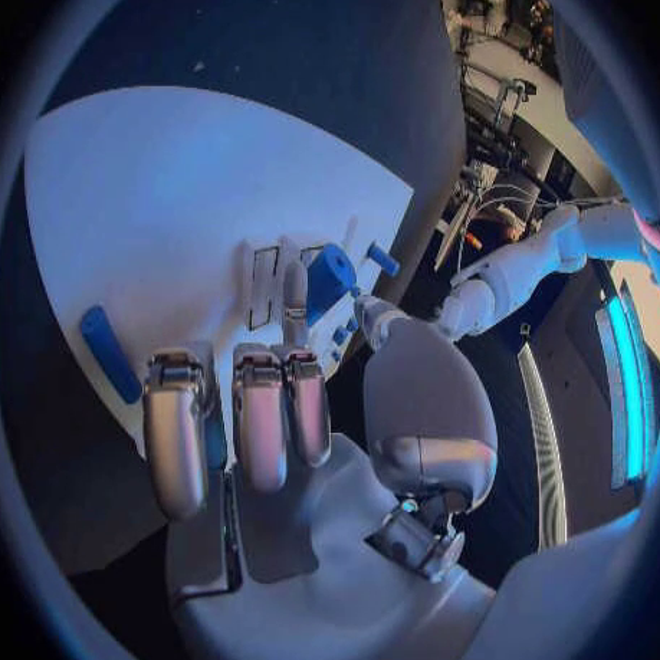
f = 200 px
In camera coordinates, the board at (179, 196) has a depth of 0.068 meters.
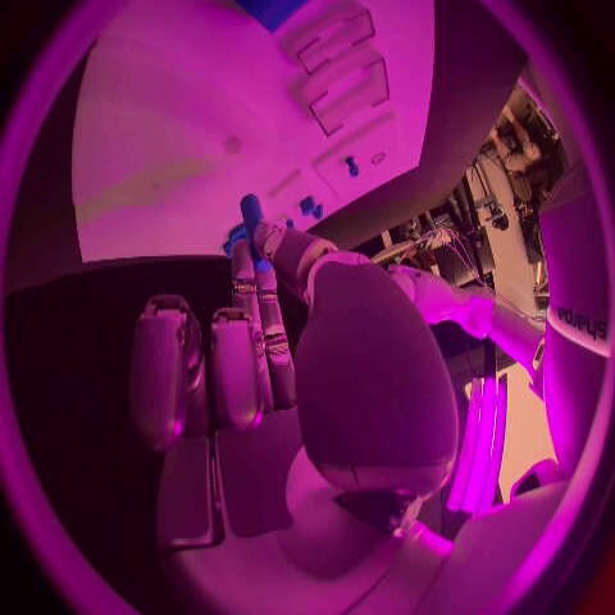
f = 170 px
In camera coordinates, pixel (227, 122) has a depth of 0.100 meters.
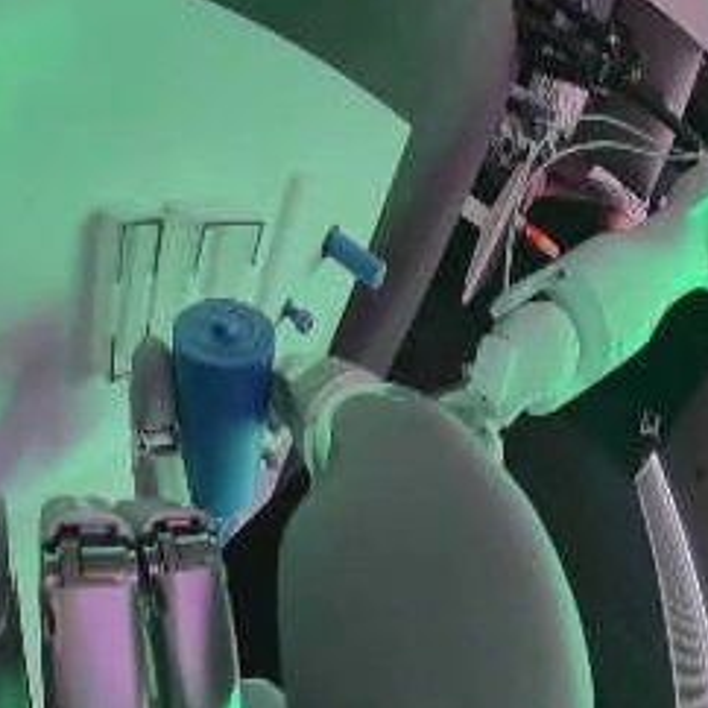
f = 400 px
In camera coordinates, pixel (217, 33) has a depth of 0.134 meters.
